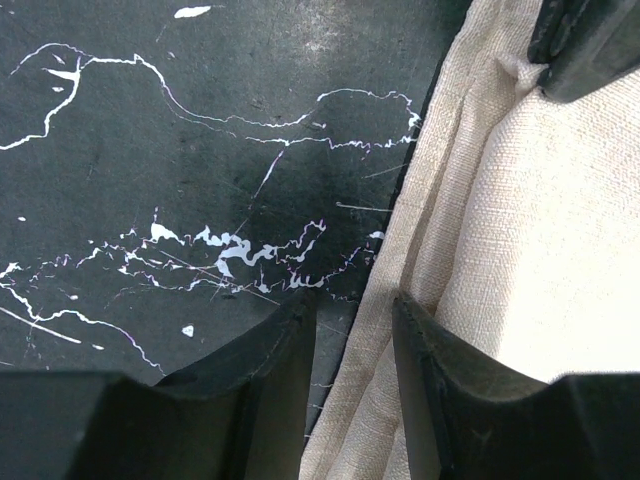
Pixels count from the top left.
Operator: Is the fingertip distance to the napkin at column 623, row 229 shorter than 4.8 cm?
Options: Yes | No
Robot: No
